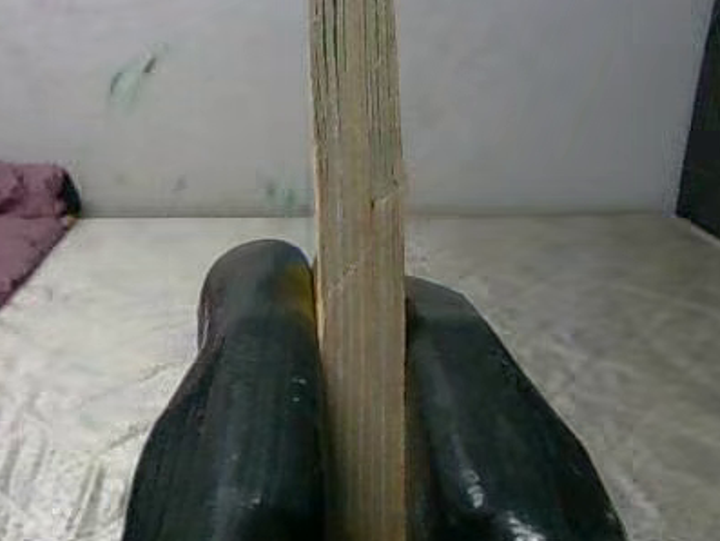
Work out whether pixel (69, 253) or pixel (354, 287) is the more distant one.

pixel (69, 253)

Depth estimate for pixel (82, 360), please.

roughly 95.4 cm

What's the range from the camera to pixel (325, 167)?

roughly 7.3 cm

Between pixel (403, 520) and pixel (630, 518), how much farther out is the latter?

roughly 67.0 cm

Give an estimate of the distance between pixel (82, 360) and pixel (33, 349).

roughly 8.1 cm

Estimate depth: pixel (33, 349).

roughly 97.3 cm

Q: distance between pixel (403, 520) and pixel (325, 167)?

roughly 3.4 cm

